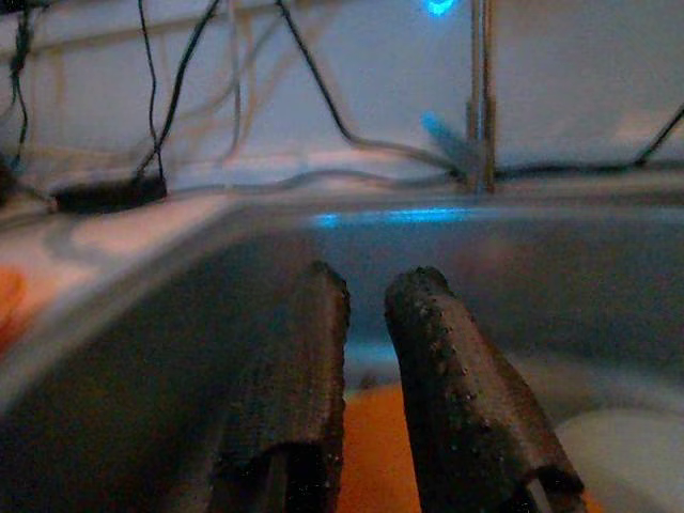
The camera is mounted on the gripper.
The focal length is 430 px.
(1) How far from the camera would you say the spot at pixel 277,361 is?
A. 3.3 centimetres
B. 6.5 centimetres
Solution: B
(2) I want to know how far the spot at pixel 300,291 is from the camera.
A. 30.7 centimetres
B. 8.3 centimetres
C. 15.9 centimetres
Solution: B
(3) Estimate the distance between the camera and the spot at pixel 588,121.
A. 14.0 centimetres
B. 42.0 centimetres
C. 8.1 centimetres
D. 24.2 centimetres
Solution: B
(4) Tell me the distance between the camera and the spot at pixel 138,296.
A. 84.8 centimetres
B. 31.2 centimetres
C. 51.4 centimetres
D. 18.9 centimetres
Solution: B
